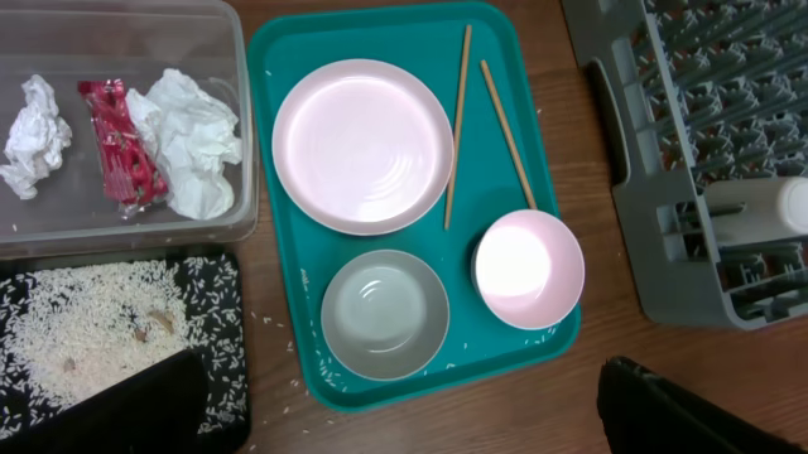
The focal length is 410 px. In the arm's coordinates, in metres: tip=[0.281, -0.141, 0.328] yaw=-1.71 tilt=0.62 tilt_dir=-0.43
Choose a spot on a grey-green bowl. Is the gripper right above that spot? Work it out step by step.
Grey-green bowl: pixel (385, 302)
Where the gripper would land: (337, 303)
Offset right in the image: about 0.050 m
Offset up in the image: about 0.002 m
Image right, in the arm's axes = (cos(yaw), sin(yaw)) = (cos(-1.71), sin(-1.71)) = (-0.139, -0.990)
Image up, in the arm's axes = (-sin(yaw), cos(yaw)) = (0.990, -0.139)
Move = offset right * image right + offset up * image up = 0.050 * (-0.139, -0.990) + 0.002 * (0.990, -0.139) = (-0.005, -0.050) m
Target = tip + move = (0.281, -0.141) + (-0.005, -0.050) = (0.276, -0.191) m
Length of the move = sqrt((-0.005)^2 + (-0.050)^2) = 0.050 m
Lined up (within 0.02 m)? 0.050 >= 0.02, so no
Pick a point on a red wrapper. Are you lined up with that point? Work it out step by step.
Red wrapper: pixel (135, 187)
Where the gripper would land: (337, 303)
Offset right in the image: about -0.185 m
Offset up in the image: about 0.103 m
Image right, in the arm's axes = (cos(yaw), sin(yaw)) = (cos(-1.71), sin(-1.71)) = (-0.139, -0.990)
Image up, in the arm's axes = (-sin(yaw), cos(yaw)) = (0.990, -0.139)
Move = offset right * image right + offset up * image up = -0.185 * (-0.139, -0.990) + 0.103 * (0.990, -0.139) = (0.128, 0.169) m
Target = tip + move = (0.281, -0.141) + (0.128, 0.169) = (0.409, 0.028) m
Length of the move = sqrt(0.128^2 + 0.169^2) = 0.212 m
Lined up (within 0.02 m)? 0.212 >= 0.02, so no
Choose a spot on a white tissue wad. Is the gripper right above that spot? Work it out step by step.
White tissue wad: pixel (41, 133)
Where the gripper would land: (337, 303)
Offset right in the image: about -0.260 m
Offset up in the image: about 0.144 m
Image right, in the arm's axes = (cos(yaw), sin(yaw)) = (cos(-1.71), sin(-1.71)) = (-0.139, -0.990)
Image up, in the arm's axes = (-sin(yaw), cos(yaw)) = (0.990, -0.139)
Move = offset right * image right + offset up * image up = -0.260 * (-0.139, -0.990) + 0.144 * (0.990, -0.139) = (0.179, 0.237) m
Target = tip + move = (0.281, -0.141) + (0.179, 0.237) = (0.460, 0.096) m
Length of the move = sqrt(0.179^2 + 0.237^2) = 0.297 m
Lined up (within 0.02 m)? 0.297 >= 0.02, so no
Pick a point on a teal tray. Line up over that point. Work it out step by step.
Teal tray: pixel (408, 37)
Where the gripper would land: (337, 303)
Offset right in the image: about 0.070 m
Offset up in the image: about 0.297 m
Image right, in the arm's axes = (cos(yaw), sin(yaw)) = (cos(-1.71), sin(-1.71)) = (-0.139, -0.990)
Image up, in the arm's axes = (-sin(yaw), cos(yaw)) = (0.990, -0.139)
Move = offset right * image right + offset up * image up = 0.070 * (-0.139, -0.990) + 0.297 * (0.990, -0.139) = (0.284, -0.111) m
Target = tip + move = (0.281, -0.141) + (0.284, -0.111) = (0.565, -0.252) m
Length of the move = sqrt(0.284^2 + (-0.111)^2) = 0.305 m
Already lined up (within 0.02 m)? 0.305 >= 0.02, so no
